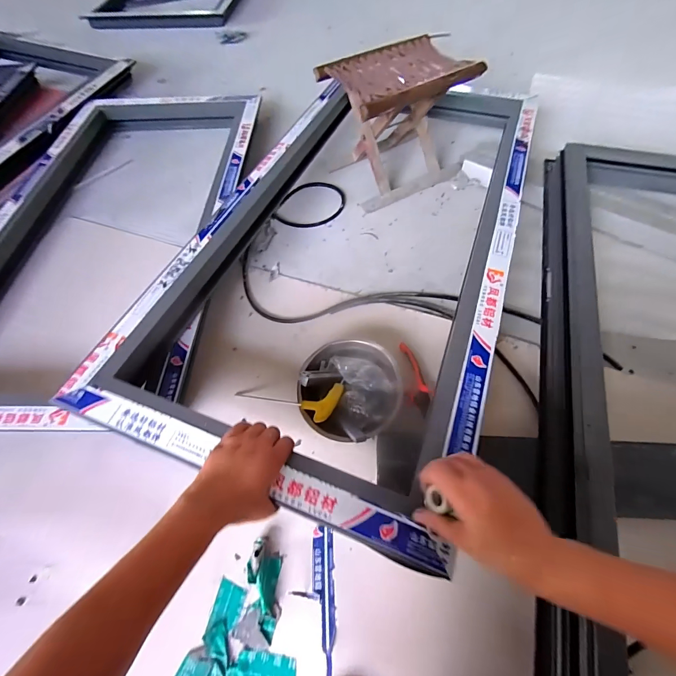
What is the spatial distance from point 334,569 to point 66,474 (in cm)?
46.3

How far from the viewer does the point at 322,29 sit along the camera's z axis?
5.315ft

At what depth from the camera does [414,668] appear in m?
0.475

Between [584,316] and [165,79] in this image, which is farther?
[165,79]

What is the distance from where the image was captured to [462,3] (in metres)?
1.763

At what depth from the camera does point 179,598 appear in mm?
494

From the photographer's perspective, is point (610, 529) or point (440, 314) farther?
point (440, 314)

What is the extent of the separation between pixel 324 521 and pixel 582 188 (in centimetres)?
83.7

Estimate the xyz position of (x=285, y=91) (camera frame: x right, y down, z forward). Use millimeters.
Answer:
(-202, -951, 1367)

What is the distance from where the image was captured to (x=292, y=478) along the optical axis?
0.443 meters

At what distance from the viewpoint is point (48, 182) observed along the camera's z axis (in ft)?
3.118

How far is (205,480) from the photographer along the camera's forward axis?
38.2cm

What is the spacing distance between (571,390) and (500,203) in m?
0.404

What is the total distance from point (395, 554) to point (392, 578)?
17.3 cm

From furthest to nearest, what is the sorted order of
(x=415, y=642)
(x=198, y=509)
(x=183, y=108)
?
(x=183, y=108) > (x=415, y=642) > (x=198, y=509)

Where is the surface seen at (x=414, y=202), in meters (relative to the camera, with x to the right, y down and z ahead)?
(0.206, -0.364, 0.953)

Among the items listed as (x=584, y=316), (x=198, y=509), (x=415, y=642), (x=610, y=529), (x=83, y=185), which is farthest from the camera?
(x=83, y=185)

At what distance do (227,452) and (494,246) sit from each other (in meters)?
0.576

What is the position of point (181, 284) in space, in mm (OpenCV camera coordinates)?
(-283, -97, 639)

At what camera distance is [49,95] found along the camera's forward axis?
1.388 m

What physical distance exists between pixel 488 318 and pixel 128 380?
0.583 m

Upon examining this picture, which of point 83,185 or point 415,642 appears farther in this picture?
point 83,185

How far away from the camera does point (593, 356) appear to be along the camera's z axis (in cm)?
54.2
